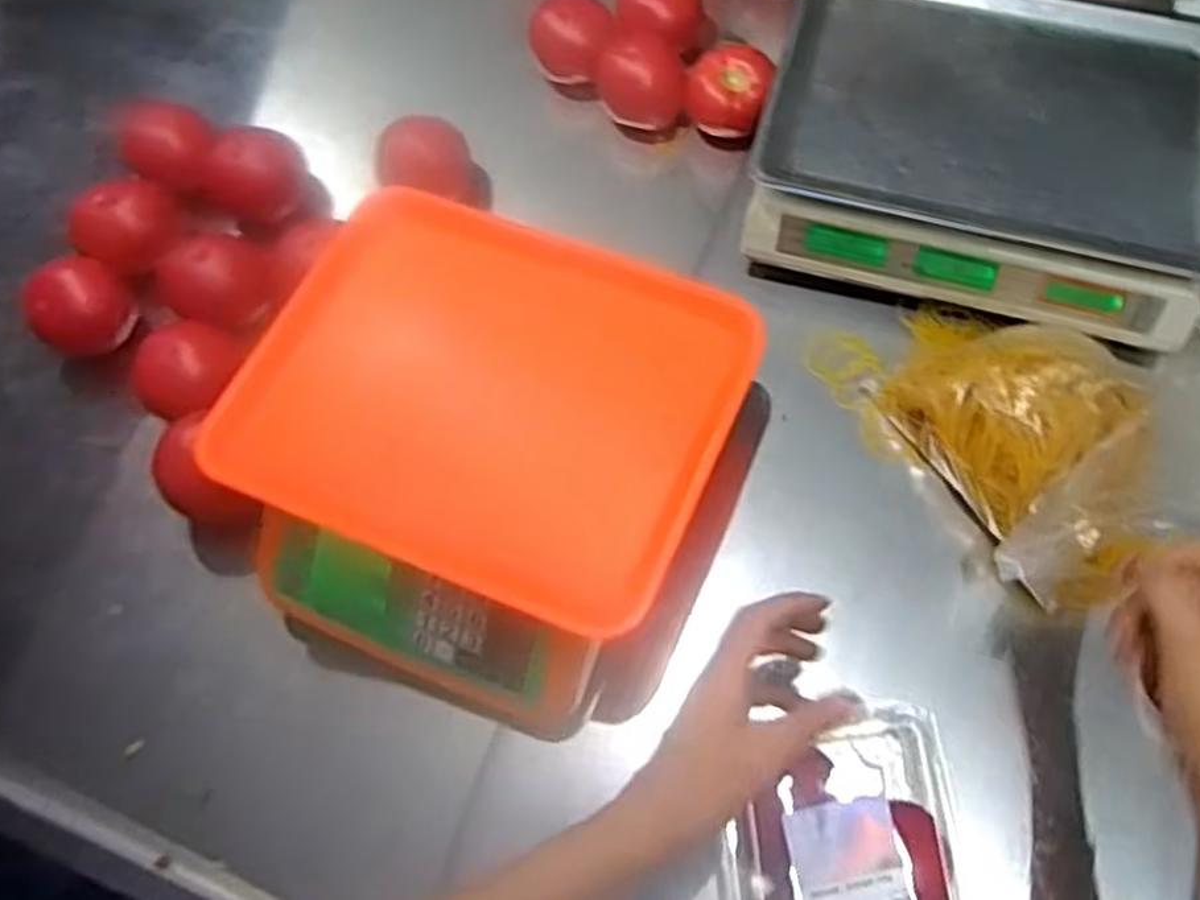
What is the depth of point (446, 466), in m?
0.57
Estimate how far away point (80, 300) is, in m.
0.71
